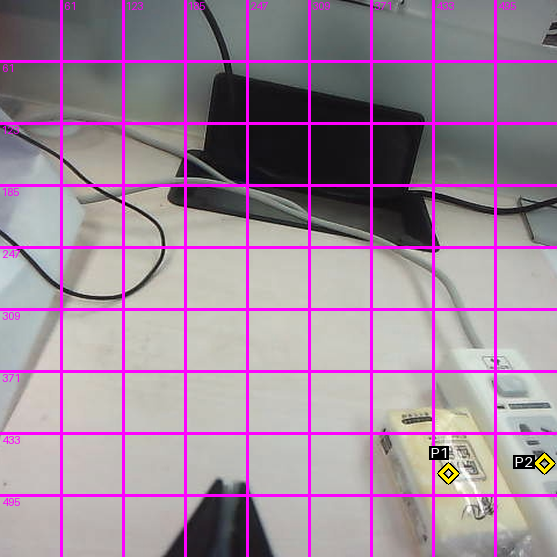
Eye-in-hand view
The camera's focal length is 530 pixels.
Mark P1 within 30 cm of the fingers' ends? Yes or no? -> yes
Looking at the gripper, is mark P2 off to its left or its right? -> right
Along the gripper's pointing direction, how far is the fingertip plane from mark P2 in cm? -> roughly 14 cm
